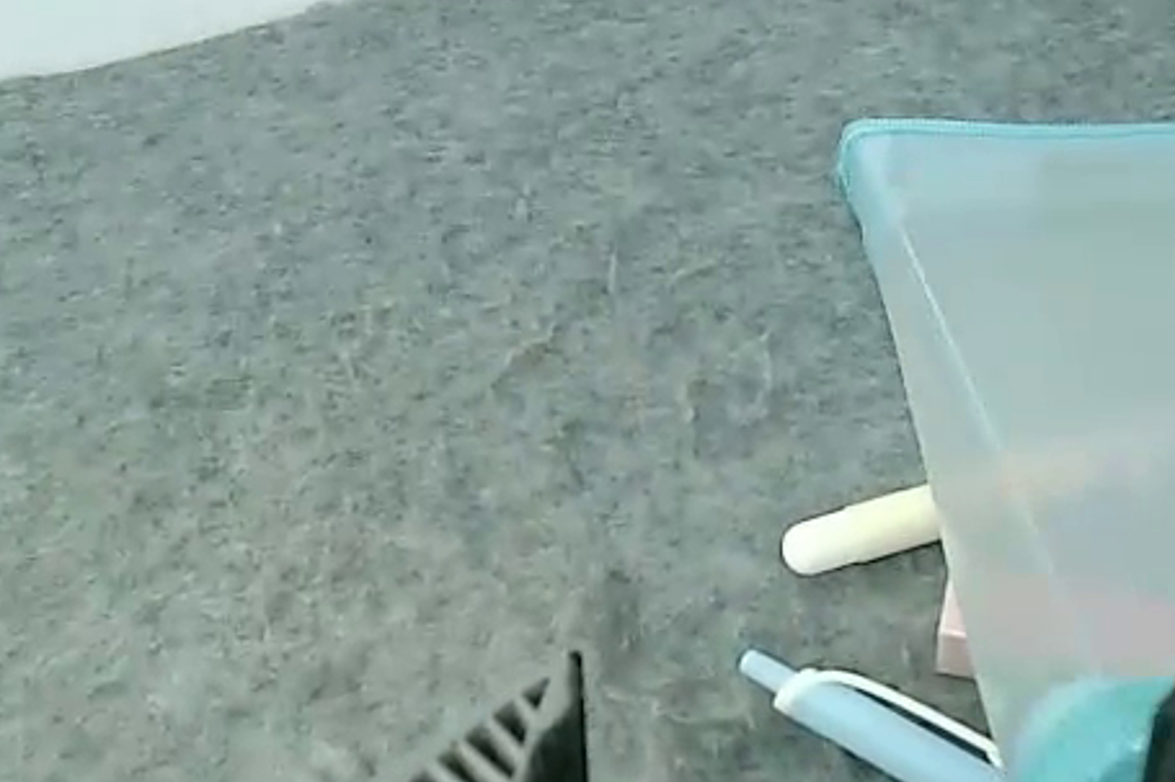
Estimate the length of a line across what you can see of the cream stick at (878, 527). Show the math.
Actual span ≈ 3.1 cm
Endpoints: (784, 555), (935, 511)
Span in the image = √((935 - 784)² + (555 - 511)²) = 157 px
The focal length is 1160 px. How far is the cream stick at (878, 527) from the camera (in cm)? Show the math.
Depth = focal length × actual span / span in the image = 1160 × 3.1 / 157 = 22.9 cm
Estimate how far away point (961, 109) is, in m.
0.31
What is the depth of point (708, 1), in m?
0.35
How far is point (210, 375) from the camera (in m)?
0.28
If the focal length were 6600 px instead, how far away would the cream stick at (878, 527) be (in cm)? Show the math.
Depth = focal length × actual span / span in the image = 6600 × 3.1 / 157 = 130.3 cm
